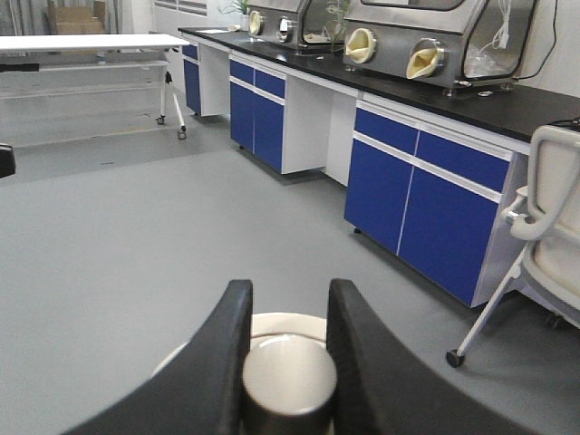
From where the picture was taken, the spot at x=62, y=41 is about 3.03 m away.
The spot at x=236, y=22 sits 3.68 m from the camera.
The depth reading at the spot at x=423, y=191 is 1.76 m.
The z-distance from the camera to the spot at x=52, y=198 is 2.44 m.
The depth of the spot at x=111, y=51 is 3.16 m.
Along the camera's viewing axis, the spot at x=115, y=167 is 2.88 m out.
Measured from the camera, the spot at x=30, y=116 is 3.16 m away.
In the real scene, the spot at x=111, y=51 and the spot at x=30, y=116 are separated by 0.73 m, point to point.
